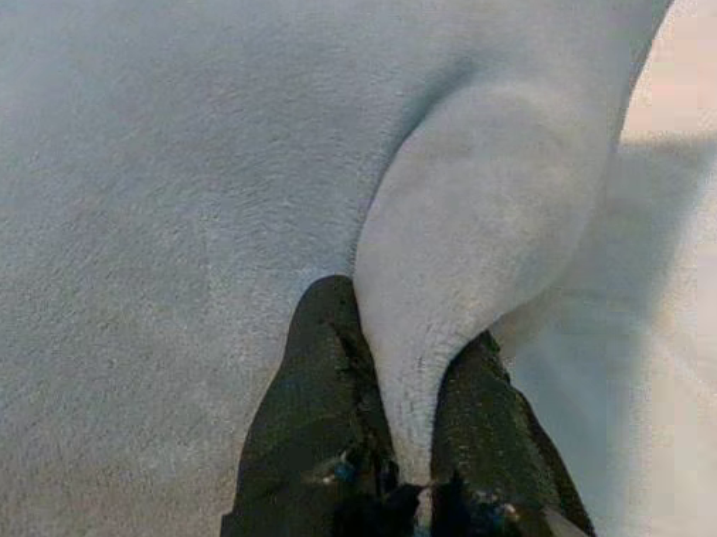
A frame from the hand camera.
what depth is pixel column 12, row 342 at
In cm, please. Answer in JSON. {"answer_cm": 8.9}
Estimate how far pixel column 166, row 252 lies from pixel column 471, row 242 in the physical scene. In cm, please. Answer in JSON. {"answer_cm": 5.3}
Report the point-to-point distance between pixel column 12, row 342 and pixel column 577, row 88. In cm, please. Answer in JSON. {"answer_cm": 11.8}
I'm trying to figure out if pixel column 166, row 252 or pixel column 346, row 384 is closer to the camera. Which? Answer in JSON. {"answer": "pixel column 346, row 384"}
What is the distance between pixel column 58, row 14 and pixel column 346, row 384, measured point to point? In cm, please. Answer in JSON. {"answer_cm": 11.4}
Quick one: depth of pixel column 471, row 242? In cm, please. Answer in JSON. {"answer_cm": 8.4}
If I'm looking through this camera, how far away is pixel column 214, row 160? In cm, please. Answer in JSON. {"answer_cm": 10.9}
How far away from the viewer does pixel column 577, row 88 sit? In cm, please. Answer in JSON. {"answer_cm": 12.5}
